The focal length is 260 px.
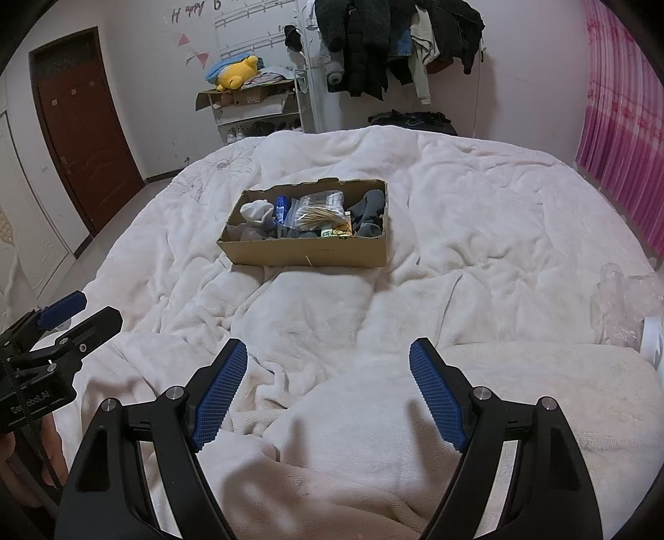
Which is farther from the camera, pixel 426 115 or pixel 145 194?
pixel 145 194

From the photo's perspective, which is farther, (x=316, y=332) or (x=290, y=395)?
(x=316, y=332)

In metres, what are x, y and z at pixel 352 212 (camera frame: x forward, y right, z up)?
(0.397, 0.034, 0.097)

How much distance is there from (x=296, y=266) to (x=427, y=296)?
0.649ft

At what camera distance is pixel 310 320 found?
32.8 centimetres

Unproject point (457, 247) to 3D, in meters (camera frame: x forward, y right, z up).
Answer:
(0.391, 0.213, 0.045)

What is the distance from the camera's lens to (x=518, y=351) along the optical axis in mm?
202

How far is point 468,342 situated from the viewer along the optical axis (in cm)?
29.9

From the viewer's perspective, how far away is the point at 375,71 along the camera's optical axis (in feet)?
4.098

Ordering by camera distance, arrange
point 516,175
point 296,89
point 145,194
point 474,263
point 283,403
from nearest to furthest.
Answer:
point 283,403
point 474,263
point 516,175
point 296,89
point 145,194

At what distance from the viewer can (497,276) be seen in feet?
1.203

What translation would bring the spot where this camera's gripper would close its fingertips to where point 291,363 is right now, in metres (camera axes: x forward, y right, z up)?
(0.163, -0.047, -0.070)

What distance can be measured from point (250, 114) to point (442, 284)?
76.72 inches

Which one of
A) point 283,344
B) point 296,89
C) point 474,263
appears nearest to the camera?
point 283,344

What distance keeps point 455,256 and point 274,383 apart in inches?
13.12

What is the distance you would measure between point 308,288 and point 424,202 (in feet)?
1.110

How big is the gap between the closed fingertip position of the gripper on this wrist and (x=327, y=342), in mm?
197

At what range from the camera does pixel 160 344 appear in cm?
29.6

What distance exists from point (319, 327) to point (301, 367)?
0.195ft

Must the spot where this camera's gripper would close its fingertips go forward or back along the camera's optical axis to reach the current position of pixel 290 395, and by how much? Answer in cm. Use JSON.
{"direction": "forward", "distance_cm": 12.5}

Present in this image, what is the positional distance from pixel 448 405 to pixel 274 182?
659 millimetres

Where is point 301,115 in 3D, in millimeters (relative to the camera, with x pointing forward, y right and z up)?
(1659, -215, 1199)

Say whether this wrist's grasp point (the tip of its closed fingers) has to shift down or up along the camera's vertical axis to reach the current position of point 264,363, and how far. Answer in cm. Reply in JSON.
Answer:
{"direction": "down", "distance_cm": 6.8}

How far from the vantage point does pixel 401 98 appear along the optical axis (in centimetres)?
157.2

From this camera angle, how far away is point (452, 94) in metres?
1.416

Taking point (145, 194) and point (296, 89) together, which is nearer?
point (296, 89)

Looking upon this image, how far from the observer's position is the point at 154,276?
45.4cm
